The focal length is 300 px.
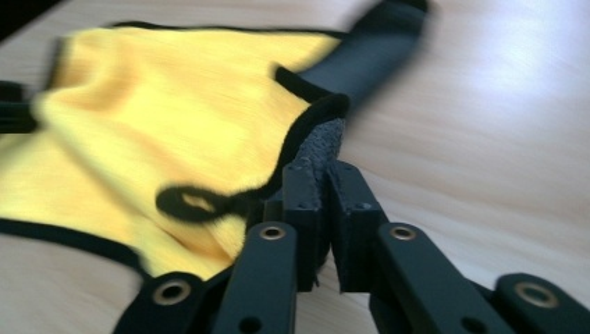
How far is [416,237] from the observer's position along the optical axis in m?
0.069

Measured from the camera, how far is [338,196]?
8.1 centimetres

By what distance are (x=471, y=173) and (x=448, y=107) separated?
4.9 cm

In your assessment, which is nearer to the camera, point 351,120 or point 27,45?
point 351,120

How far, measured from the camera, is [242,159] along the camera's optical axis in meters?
0.194

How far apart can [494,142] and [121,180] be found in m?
0.221

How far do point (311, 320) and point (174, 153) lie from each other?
0.442ft

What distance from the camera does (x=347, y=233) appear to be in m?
0.075

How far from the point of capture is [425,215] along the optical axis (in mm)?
151

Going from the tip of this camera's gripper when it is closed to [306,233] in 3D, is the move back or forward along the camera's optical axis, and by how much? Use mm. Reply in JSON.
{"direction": "back", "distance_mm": 37}

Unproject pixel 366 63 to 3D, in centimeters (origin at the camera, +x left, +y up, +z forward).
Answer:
(-5.2, 7.5, 21.9)

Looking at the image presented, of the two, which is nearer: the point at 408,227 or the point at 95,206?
the point at 408,227

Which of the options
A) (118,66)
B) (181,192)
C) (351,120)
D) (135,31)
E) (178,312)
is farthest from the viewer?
(135,31)

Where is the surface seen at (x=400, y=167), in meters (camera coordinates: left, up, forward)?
(-0.059, -0.001, 0.170)

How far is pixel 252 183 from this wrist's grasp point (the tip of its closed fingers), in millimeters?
75

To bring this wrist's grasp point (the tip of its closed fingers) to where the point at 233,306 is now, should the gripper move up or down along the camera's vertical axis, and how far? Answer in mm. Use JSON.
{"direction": "down", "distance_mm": 17}

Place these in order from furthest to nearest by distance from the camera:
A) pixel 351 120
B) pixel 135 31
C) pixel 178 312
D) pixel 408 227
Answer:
1. pixel 135 31
2. pixel 351 120
3. pixel 408 227
4. pixel 178 312

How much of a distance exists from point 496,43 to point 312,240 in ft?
0.726

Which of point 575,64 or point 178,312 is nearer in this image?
point 178,312

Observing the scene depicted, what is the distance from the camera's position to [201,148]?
0.203m

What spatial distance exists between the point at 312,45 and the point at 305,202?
0.207 m

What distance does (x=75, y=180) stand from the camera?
21.5cm

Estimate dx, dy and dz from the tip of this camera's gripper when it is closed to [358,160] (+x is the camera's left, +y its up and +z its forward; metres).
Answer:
(-0.029, 0.010, 0.066)

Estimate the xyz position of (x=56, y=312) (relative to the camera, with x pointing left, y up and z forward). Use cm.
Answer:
(12.7, -7.8, 16.0)

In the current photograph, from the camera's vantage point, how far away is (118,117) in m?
0.238

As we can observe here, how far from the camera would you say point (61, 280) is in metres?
0.171

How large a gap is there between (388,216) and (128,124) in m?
0.198
